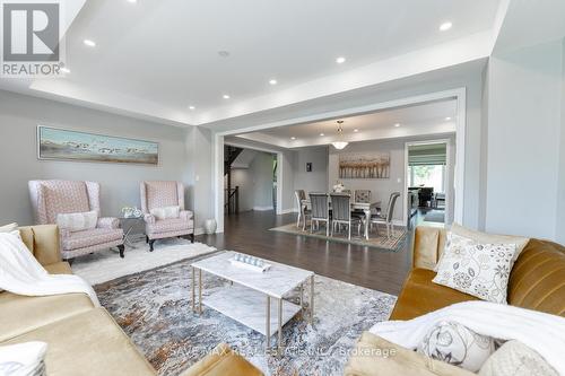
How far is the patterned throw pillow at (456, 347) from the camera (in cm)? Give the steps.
Endpoints: (429, 332), (488, 357)
Real size ≈ 19.8 cm
Apparent size = sqrt((488 - 429)^2 + (357 - 332)^2) = 64 px
Focal length ≈ 230 px
Depth = focal length * real size / apparent size = 230 * 19.8 / 64 = 71.2 cm
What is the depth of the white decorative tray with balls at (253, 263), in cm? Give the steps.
Endpoints: (230, 257), (270, 268)
Real size ≈ 35.1 cm
Apparent size = sqrt((270 - 230)^2 + (268 - 257)^2) = 41 px
Depth = focal length * real size / apparent size = 230 * 35.1 / 41 = 196.9 cm
